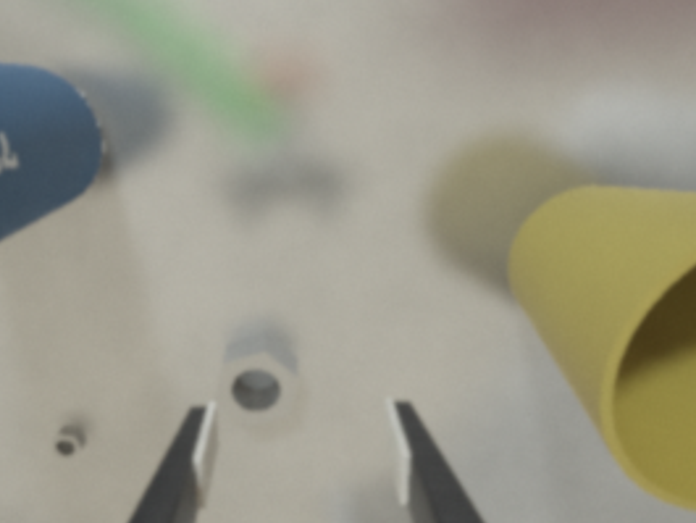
1. Checking alignment with the nut at (64,448): does the arm go left or right?
left
2. vertical offset of the nut at (64,448) from the tool axis in the gripper's frame? Report lengths in centimetres.
down 8.0 cm
3. How much lateral travel brings the tool tip in line with the surface at (103,114)? Report lengths in centimetres.
left 7.3 cm
4. Distance between end-effector fingertips and the surface at (256,93)? Report lengths in centimetres.
12.1 cm
5. In the gripper frame, where vertically is the surface at (103,114) compared with the gripper's line of pointing? Report lengths in centimetres.
up 6.9 cm
6. How far in the gripper's pointing direction does the nut at (64,448) lie beyond the fingertips? Report lengths in centimetres.
9.2 cm
